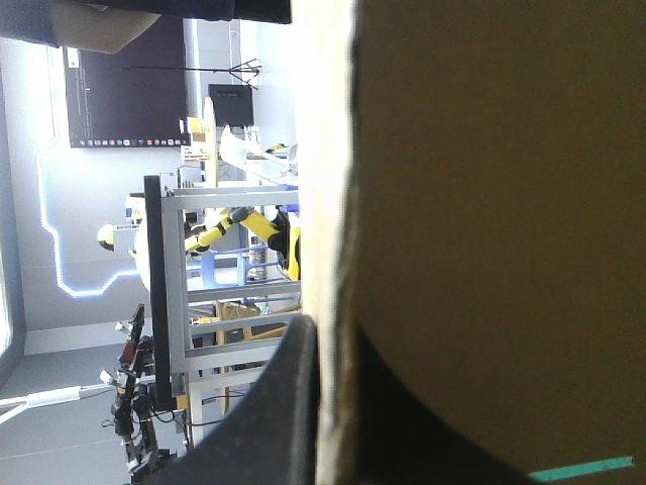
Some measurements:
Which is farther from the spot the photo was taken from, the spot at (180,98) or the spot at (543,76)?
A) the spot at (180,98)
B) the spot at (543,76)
A)
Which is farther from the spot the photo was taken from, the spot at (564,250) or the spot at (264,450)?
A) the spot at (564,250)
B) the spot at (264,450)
A)
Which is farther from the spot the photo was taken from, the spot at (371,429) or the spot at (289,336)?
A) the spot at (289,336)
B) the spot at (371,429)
A)
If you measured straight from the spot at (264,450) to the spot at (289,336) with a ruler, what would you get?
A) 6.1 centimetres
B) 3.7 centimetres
B)
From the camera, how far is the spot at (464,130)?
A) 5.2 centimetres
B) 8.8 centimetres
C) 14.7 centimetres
B)
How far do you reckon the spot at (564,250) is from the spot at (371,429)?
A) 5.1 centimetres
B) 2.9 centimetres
A)
